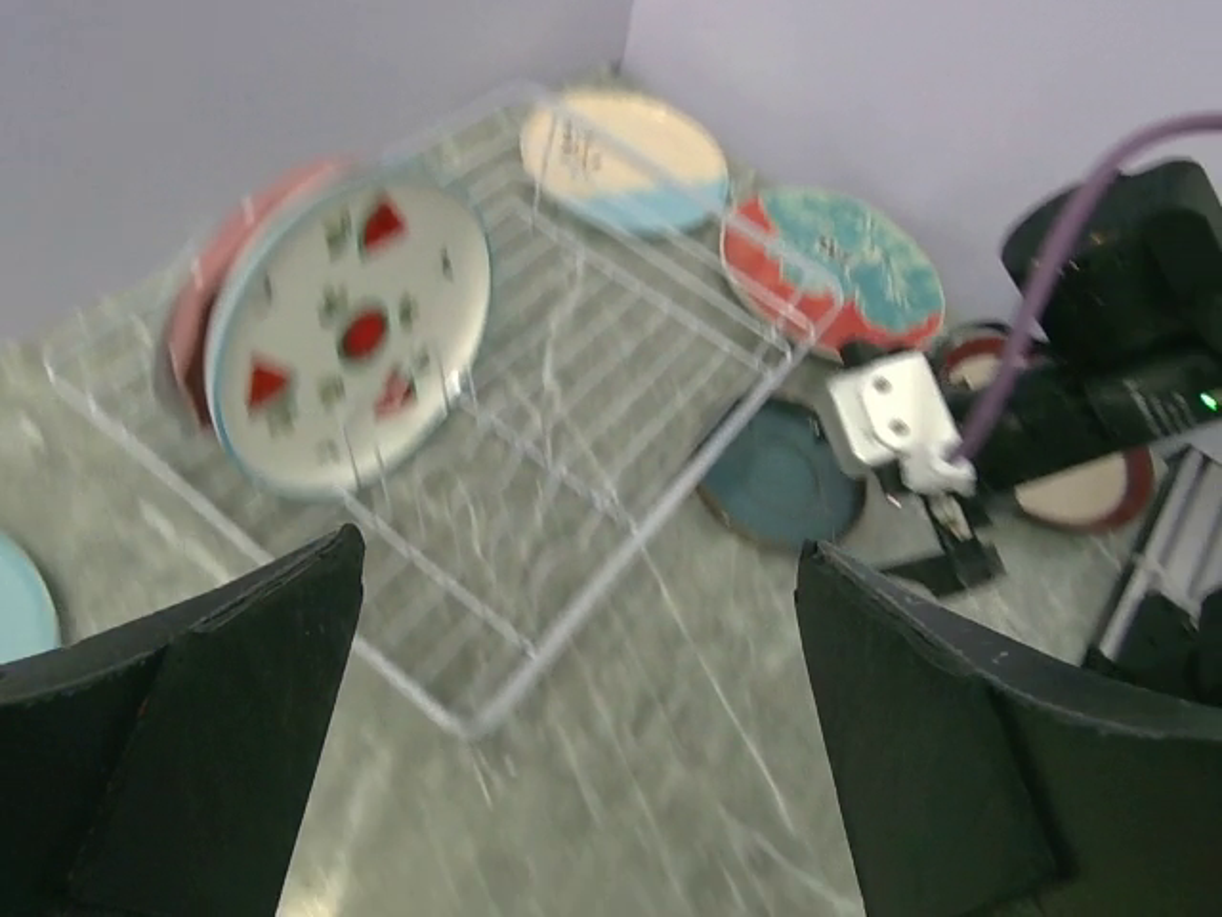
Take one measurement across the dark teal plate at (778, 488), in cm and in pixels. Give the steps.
Real size ≈ 10.9 cm
Opposite edges: (734, 439), (846, 531)
Apparent size = √((846 - 734)² + (531 - 439)²) = 145 px
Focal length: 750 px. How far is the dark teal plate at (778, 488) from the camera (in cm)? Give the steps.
Depth = focal length × real size / apparent size = 750 × 10.9 / 145 = 56.4 cm
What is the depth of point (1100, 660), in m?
0.547
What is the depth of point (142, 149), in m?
0.504
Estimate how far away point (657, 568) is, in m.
0.521
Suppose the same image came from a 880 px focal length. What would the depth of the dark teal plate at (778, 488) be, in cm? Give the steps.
Depth = focal length × real size / apparent size = 880 × 10.9 / 145 = 66.2 cm
